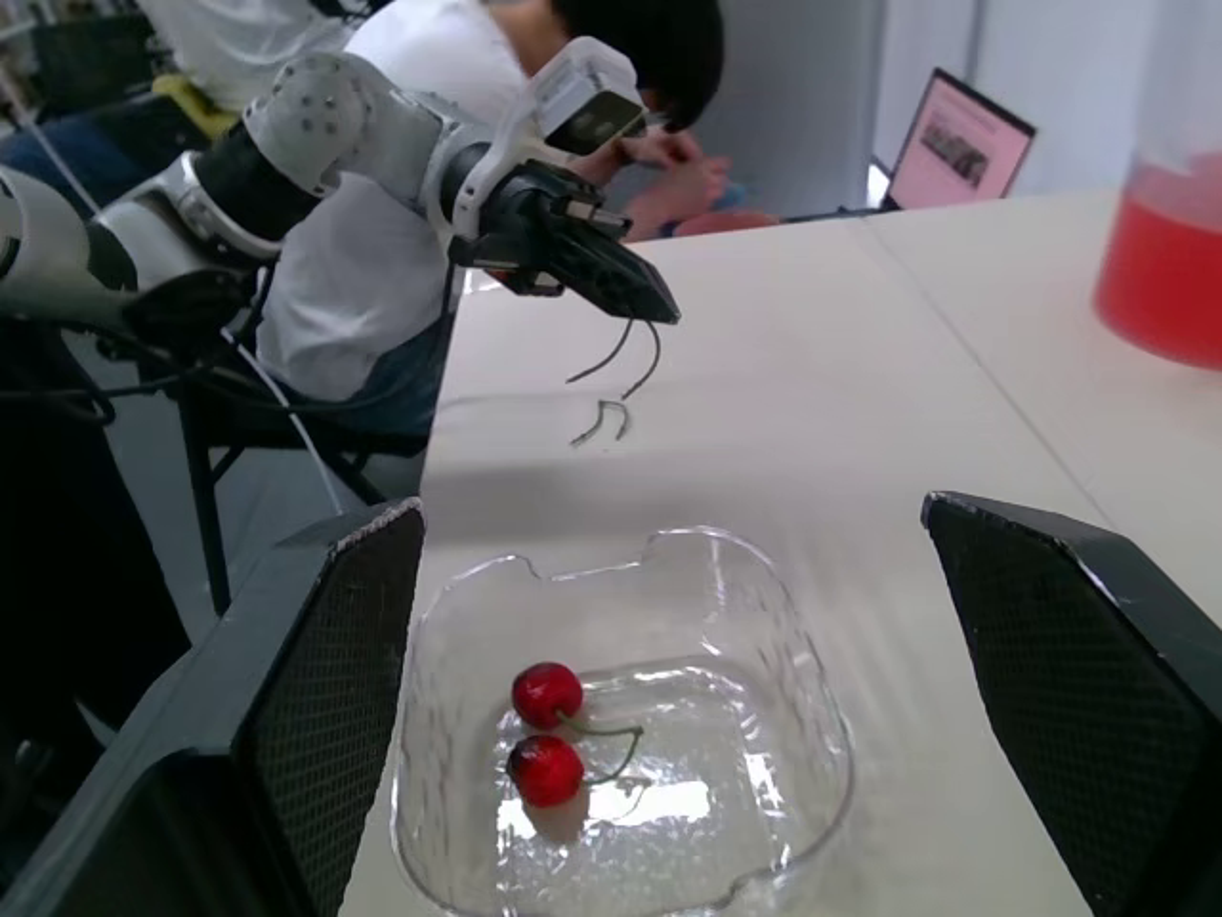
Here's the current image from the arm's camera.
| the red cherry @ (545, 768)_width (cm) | 3 |
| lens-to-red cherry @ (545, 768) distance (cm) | 30 |
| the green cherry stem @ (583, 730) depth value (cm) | 34 |
